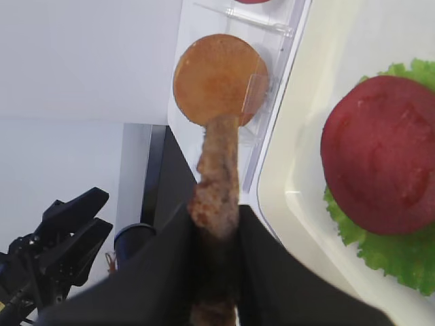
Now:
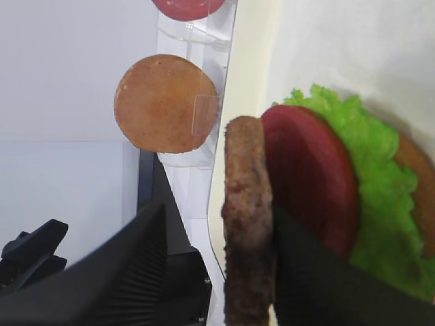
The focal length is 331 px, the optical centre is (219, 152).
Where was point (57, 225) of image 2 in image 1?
[99, 194]
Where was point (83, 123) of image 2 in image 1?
[99, 102]
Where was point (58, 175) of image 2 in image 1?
[58, 155]
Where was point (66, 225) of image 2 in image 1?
[107, 194]
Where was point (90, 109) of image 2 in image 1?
[107, 89]
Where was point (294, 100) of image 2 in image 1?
[393, 72]
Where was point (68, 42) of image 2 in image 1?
[91, 19]
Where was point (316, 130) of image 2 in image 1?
[426, 97]
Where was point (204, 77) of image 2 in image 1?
[258, 58]
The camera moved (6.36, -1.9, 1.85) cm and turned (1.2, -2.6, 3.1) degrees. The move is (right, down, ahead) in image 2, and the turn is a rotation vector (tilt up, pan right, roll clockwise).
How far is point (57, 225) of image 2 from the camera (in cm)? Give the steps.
Same point in image 1: (99, 194)
Lens distortion: small
Without the rotation = (99, 194) rotated by (-1.2, 2.6, -3.1) degrees = (118, 206)
Disparity in x = 118 - 57 = 61 px
Pixels from centre = 118 - 219 = -101 px
Depth = (focal length × move right - pixels from centre × move ahead) / disparity = (331 × 6.36 - (-101) × 1.85) / 61 = (2105.16 - (-186.85)) / 61 = 2292.01 / 61 = 37.6 cm
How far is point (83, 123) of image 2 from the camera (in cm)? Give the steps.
Same point in image 1: (99, 102)
Lens distortion: small
Without the rotation = (99, 102) rotated by (-1.2, 2.6, -3.1) degrees = (114, 116)
Disparity in x = 114 - 83 = 31 px
Pixels from centre = 114 - 219 = -105 px
Depth = (focal length × move right - pixels from centre × move ahead) / disparity = (331 × 6.36 - (-105) × 1.85) / 31 = (2105.16 - (-194.25)) / 31 = 2299.41 / 31 = 74.2 cm
